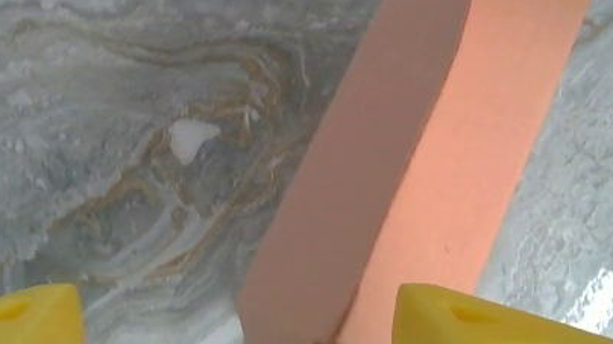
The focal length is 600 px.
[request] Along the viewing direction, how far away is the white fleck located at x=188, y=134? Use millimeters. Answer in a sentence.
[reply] Its depth is about 255mm.
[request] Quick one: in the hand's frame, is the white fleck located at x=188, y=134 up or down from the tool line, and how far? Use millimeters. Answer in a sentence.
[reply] Go 54mm down.
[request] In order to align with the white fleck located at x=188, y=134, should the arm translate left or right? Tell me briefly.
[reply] Hmm, left.
